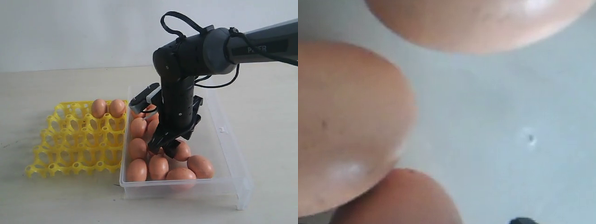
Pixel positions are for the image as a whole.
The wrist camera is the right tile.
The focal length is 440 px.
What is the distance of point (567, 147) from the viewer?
0.507 ft

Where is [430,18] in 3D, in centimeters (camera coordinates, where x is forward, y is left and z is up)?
(9.4, 0.3, 2.0)

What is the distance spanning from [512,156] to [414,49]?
50 mm

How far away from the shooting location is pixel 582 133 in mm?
154

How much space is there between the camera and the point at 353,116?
95mm

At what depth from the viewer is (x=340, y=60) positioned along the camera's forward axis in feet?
0.312

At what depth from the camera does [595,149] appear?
0.157m

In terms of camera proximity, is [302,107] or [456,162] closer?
[302,107]

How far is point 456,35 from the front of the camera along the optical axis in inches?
3.82

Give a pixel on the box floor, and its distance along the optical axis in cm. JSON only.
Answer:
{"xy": [548, 149], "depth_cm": 15.3}

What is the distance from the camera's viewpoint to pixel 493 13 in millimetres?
92

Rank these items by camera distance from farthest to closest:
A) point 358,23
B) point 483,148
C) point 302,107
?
point 483,148
point 358,23
point 302,107

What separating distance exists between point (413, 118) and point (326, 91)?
0.025m

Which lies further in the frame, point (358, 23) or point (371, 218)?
point (358, 23)

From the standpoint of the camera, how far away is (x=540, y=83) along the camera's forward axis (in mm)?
145

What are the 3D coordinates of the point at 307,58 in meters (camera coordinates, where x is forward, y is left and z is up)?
(0.093, 0.030, 0.012)

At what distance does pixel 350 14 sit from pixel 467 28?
0.046 m
